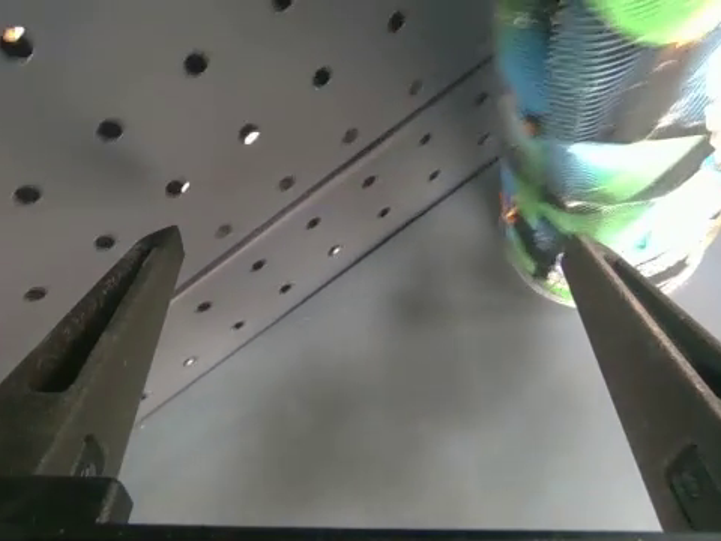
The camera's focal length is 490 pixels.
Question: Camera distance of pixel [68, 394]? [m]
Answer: 0.075

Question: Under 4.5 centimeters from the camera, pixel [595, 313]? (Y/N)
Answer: N

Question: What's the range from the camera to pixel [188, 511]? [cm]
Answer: 19.4

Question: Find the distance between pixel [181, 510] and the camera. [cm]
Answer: 19.5

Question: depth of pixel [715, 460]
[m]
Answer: 0.078

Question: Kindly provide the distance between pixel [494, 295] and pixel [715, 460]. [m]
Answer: 0.125

